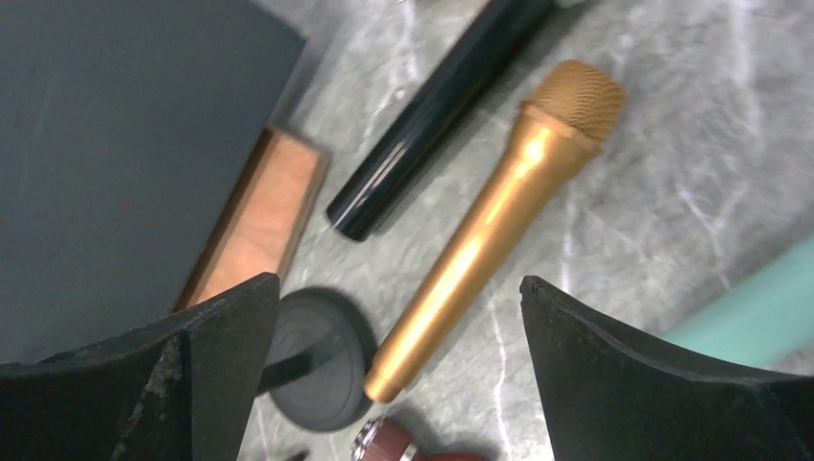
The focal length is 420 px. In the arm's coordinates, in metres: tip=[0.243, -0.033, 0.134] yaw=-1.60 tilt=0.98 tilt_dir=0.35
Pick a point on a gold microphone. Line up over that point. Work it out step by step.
Gold microphone: at (490, 230)
Going straight down, the gripper lands at: (490, 263)
Offset right in the picture ≈ 0.002 m
Offset up in the picture ≈ 0.018 m
Picture right, in the arm's axes = (cos(yaw), sin(yaw)) = (cos(-1.60), sin(-1.60)) = (-0.029, -1.000)
Picture up, in the arm's axes = (-sin(yaw), cos(yaw)) = (1.000, -0.029)
Move = offset right × picture right + offset up × picture up = 0.002 × (-0.029, -1.000) + 0.018 × (1.000, -0.029) = (0.018, -0.003) m
New position = tip + move = (0.243, -0.033) + (0.018, -0.003) = (0.261, -0.036) m
Length of the move = √(0.018² + (-0.003)²) = 0.018 m
Lined up to begin with (within 0.02 m)? 0.018 < 0.02, so yes
